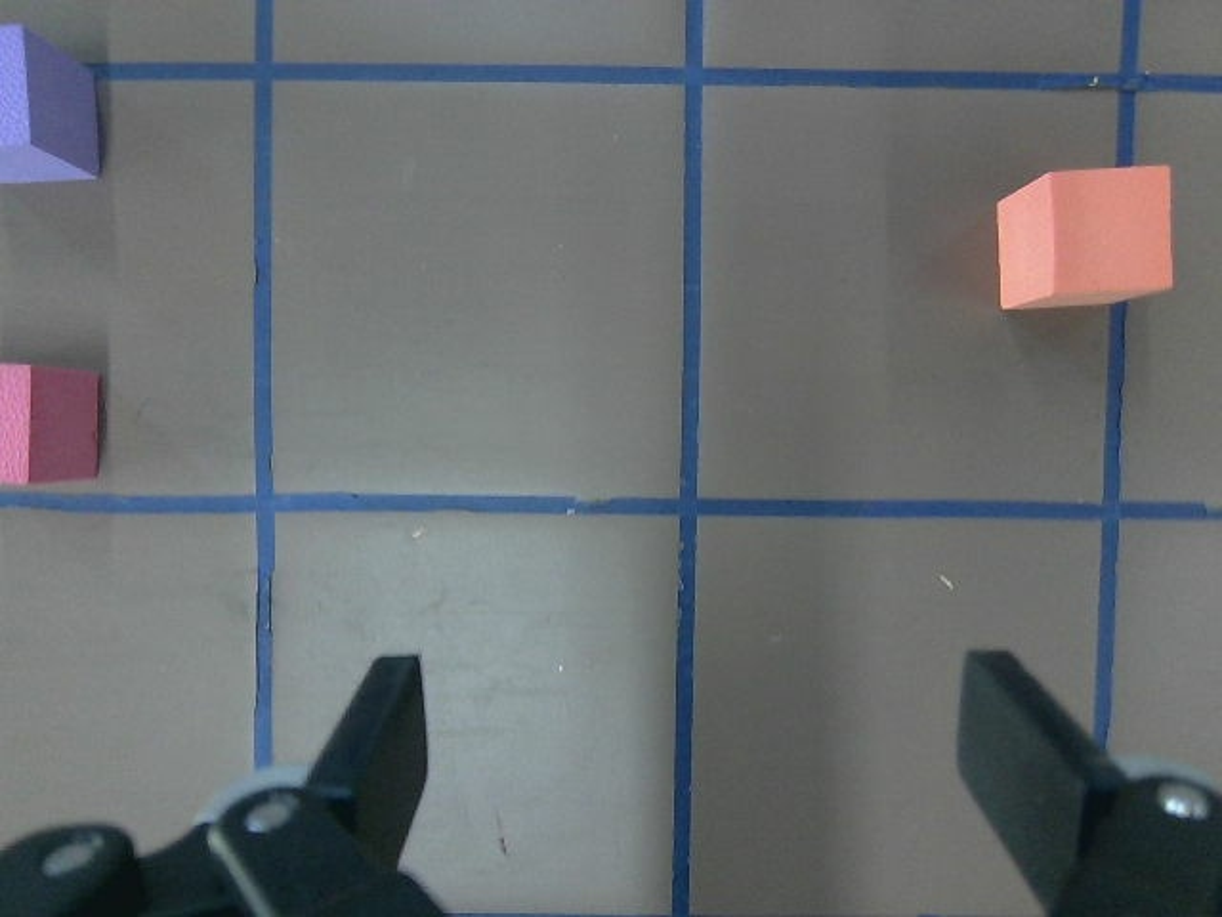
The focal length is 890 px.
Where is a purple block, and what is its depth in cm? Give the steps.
Position in the image: (48, 100)
Edge pixels: (49, 42), (49, 180)
Size in the image = 180 - 42 = 138 px
Physical size: about 7.1 cm
Distance = focal length * physical size / size in the image = 890 * 7.1 / 138 = 45.8 cm
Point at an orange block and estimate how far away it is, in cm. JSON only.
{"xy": [1083, 234], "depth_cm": 43.9}
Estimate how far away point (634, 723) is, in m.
0.510
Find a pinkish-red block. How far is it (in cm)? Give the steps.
Position in the image: (48, 405)
Edge pixels: (50, 369), (50, 480)
Size in the image = 480 - 369 = 111 px
Physical size: about 5.8 cm
Distance = focal length * physical size / size in the image = 890 * 5.8 / 111 = 46.5 cm
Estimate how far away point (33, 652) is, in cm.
50.8
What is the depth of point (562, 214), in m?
0.498
